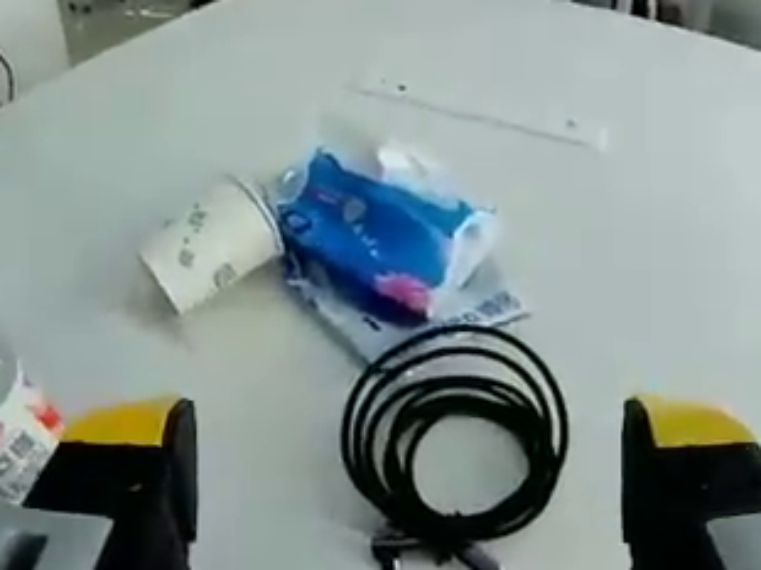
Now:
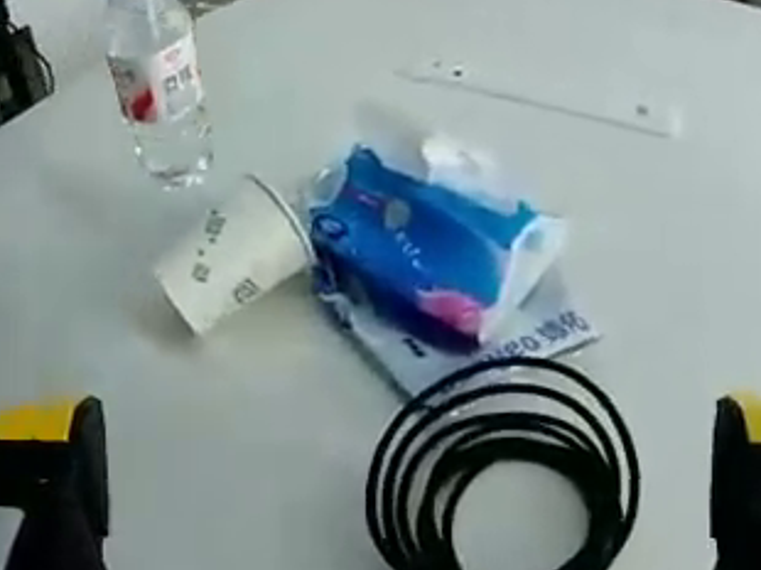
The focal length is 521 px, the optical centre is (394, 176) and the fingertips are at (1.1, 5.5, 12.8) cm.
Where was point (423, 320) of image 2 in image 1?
[379, 300]
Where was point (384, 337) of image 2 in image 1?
[345, 316]
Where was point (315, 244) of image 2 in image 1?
[283, 236]
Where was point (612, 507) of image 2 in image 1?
[546, 450]
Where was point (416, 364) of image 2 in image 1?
[373, 337]
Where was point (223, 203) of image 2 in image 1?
[204, 198]
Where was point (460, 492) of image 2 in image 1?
[418, 440]
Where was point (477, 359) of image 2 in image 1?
[426, 329]
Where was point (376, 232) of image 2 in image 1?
[337, 225]
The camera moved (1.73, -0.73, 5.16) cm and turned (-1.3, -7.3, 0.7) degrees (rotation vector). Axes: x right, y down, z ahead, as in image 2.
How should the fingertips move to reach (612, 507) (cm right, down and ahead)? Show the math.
In image 1: (546, 450)
Lens distortion: too large to triangulate
Depth ≈ 18.2 cm
Right of the camera ≈ 9.6 cm
Down from the camera ≈ 14.7 cm
Offset = (right, down, depth) - fingertips = (9.6, 14.7, 18.2) - (1.1, 5.5, 12.8) = (8.5, 9.2, 5.4) cm
If I closed now, would that point be between the fingertips? no
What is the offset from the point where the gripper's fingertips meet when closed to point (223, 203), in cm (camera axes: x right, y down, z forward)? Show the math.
In image 1: (204, 198)
Lens distortion: small
Without the rotation = (204, 198) rotated by (1.3, 7.3, -0.7) degrees = (277, 187)
Parallax in x = 277 - 223 = 54 px
Pixels from centre = 277 - 394 = -117 px
Depth = (focal length × move right - pixels from centre × move ahead) / parallax = (521 × 1.73 - (-117) × 5.16) / 54 = (901.33 - (-603.72)) / 54 = 1505.05 / 54 = 27.9 cm
Right of the camera ≈ -9.5 cm
Down from the camera ≈ 1.5 cm
Offset = (right, down, depth) - fingertips = (-9.5, 1.5, 27.9) - (1.1, 5.5, 12.8) = (-10.6, -4.0, 15.1) cm
If I closed now, would that point be between the fingertips? no
